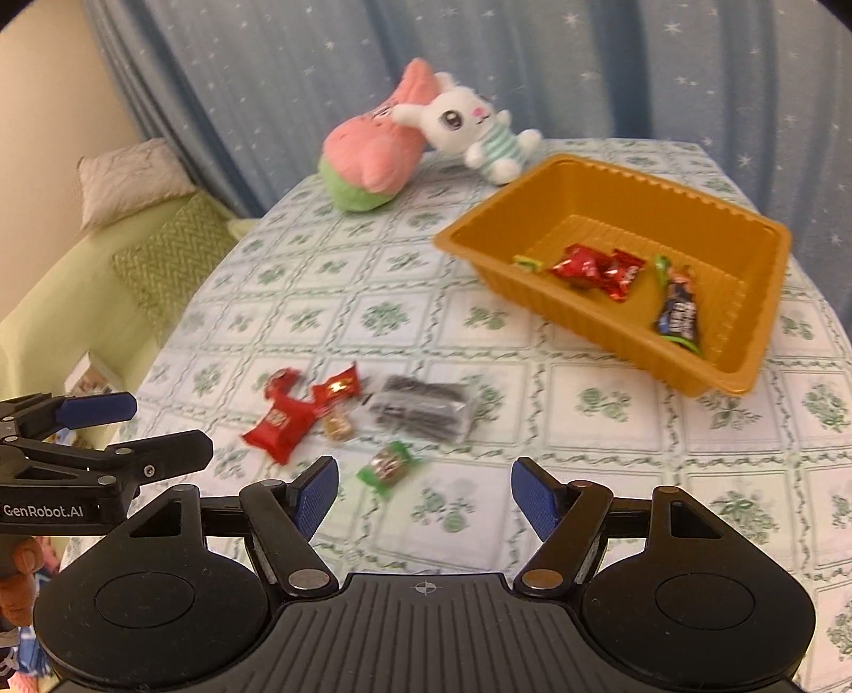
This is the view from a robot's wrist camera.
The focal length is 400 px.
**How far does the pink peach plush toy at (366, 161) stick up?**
approximately 0.167 m

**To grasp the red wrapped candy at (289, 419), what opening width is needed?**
approximately 0.035 m

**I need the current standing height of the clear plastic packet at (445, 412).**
approximately 0.021 m

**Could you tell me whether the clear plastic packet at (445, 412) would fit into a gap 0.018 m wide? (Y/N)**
N

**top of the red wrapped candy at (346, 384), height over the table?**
approximately 0.015 m

